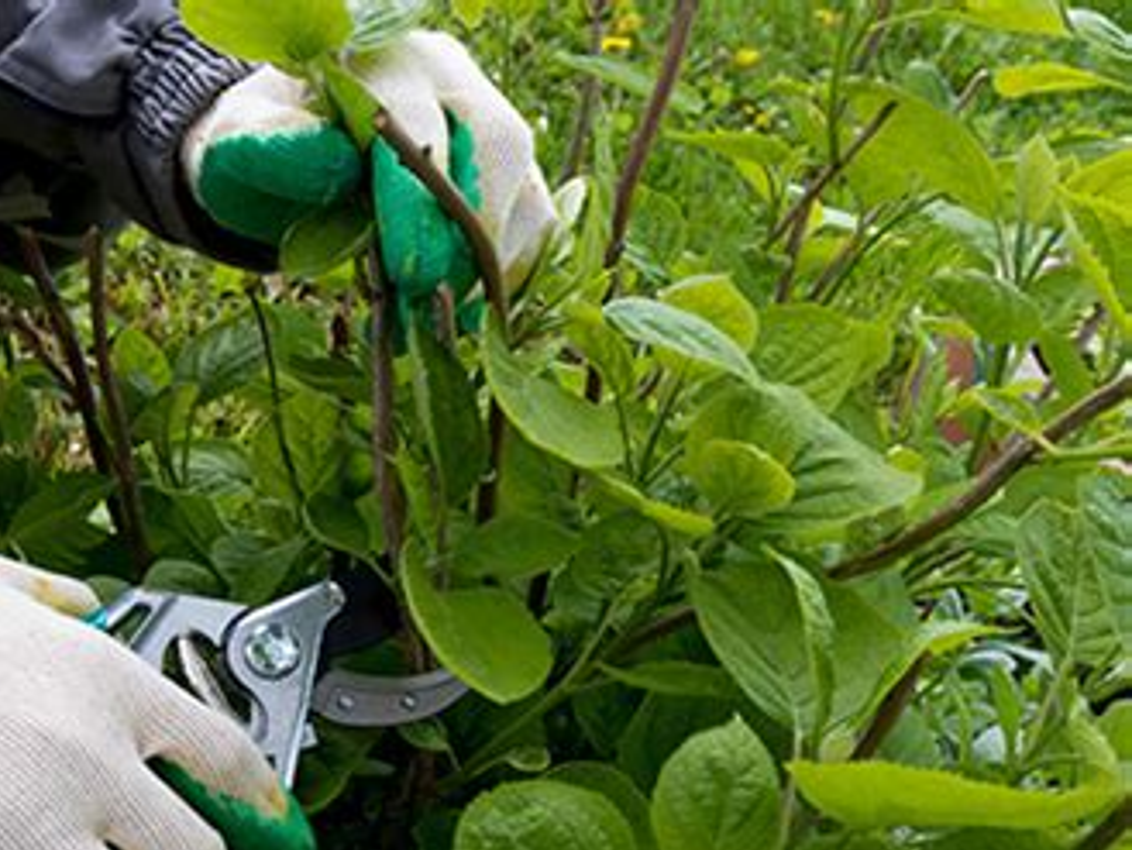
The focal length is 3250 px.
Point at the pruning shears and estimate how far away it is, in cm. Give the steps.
Location: (280, 659)
Endpoints: (94, 621), (462, 693)
Size in the image = sqrt((462 - 94)^2 + (693 - 621)^2) = 375 px
Real size ≈ 11.0 cm
Depth = focal length * real size / size in the image = 3250 * 11.0 / 375 = 95.3 cm
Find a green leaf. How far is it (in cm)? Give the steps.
Location: (937, 800)
Endpoints: (793, 779), (1113, 803)
Size in the image = sqrt((1113 - 793)^2 + (803 - 779)^2) = 321 px
Real size ≈ 7.6 cm
Depth = focal length * real size / size in the image = 3250 * 7.6 / 321 = 76.9 cm
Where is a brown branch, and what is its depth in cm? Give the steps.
Location: (115, 404)
Endpoints: (91, 228), (142, 572)
Size in the image = sqrt((142 - 91)^2 + (572 - 228)^2) = 348 px
Real size ≈ 11.2 cm
Depth = focal length * real size / size in the image = 3250 * 11.2 / 348 = 104.6 cm
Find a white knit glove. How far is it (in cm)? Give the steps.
Location: (325, 166)
Endpoints: (187, 139), (545, 184)
Size in the image = sqrt((545 - 187)^2 + (184 - 139)^2) = 361 px
Real size ≈ 11.2 cm
Depth = focal length * real size / size in the image = 3250 * 11.2 / 361 = 100.8 cm
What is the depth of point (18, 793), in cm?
89.9
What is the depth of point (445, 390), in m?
0.89
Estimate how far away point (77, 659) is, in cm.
91.2
